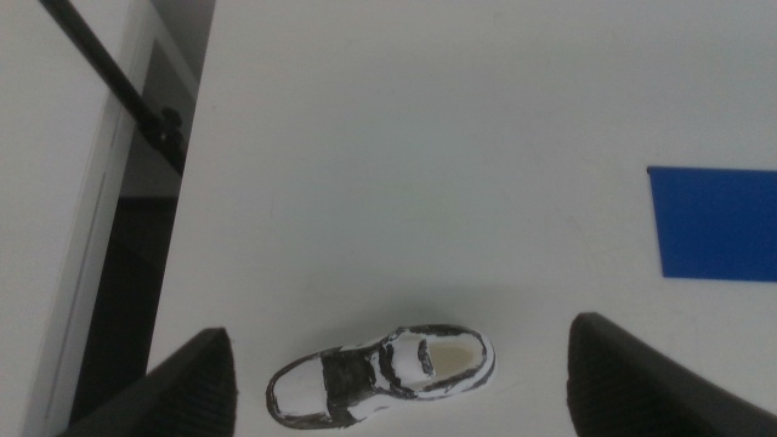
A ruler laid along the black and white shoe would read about 16 cm.
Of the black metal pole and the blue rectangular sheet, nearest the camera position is the blue rectangular sheet.
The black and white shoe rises 7 cm from the table.
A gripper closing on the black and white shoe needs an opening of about 4 cm.
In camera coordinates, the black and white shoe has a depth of 37 cm.
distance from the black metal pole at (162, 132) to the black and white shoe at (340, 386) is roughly 34 cm
